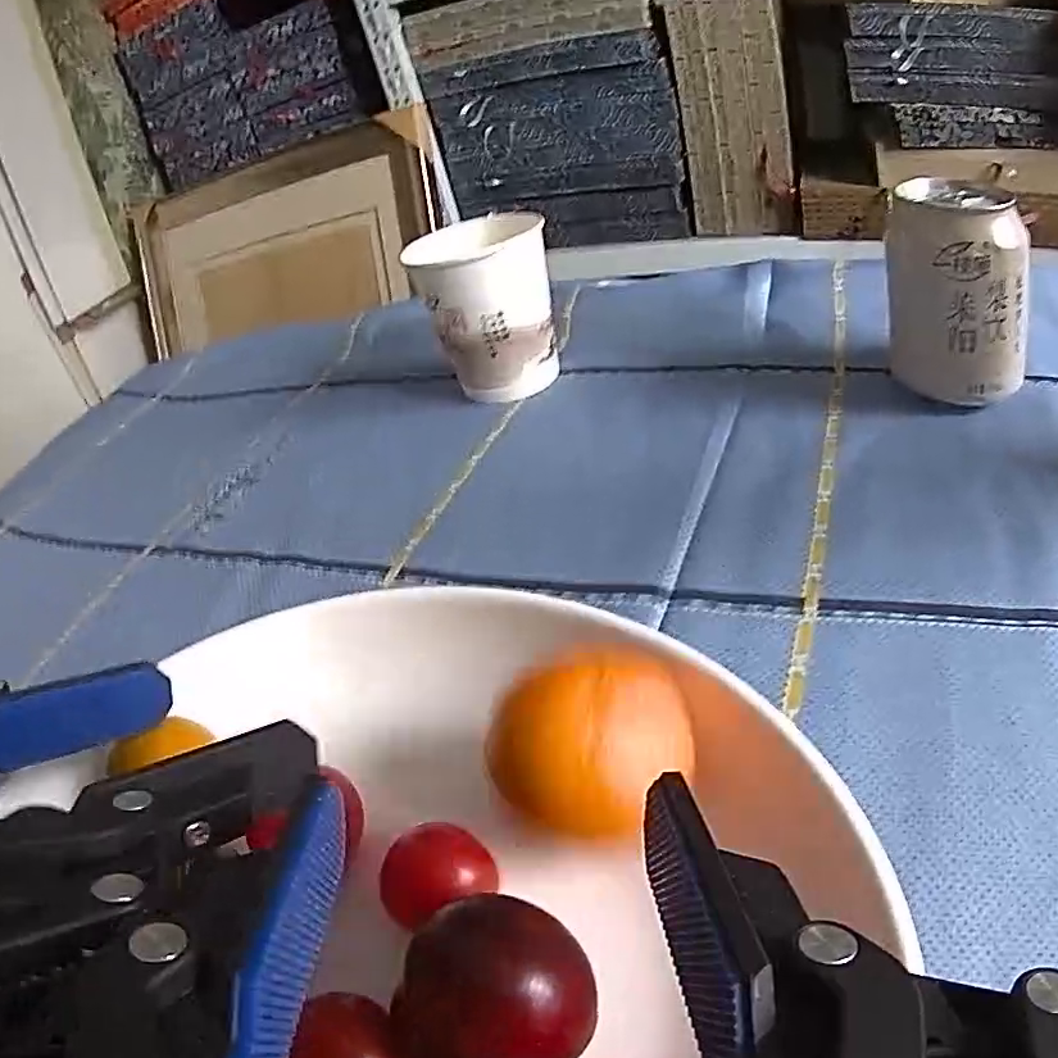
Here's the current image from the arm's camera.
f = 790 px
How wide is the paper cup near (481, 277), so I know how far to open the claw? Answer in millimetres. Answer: 59 mm.
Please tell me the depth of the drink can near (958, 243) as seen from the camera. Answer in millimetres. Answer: 249 mm.
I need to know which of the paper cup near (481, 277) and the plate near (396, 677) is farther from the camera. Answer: The paper cup.
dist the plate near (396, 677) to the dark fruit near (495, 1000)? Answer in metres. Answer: 0.114 m.
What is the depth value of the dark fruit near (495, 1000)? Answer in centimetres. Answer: 12.8 cm.
